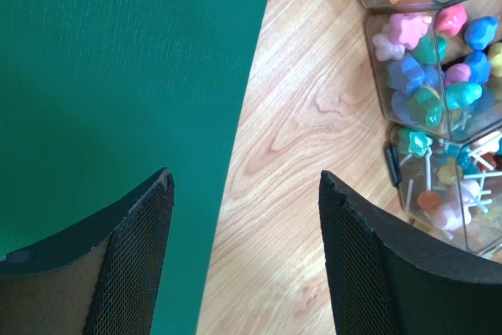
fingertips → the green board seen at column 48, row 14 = 12 centimetres
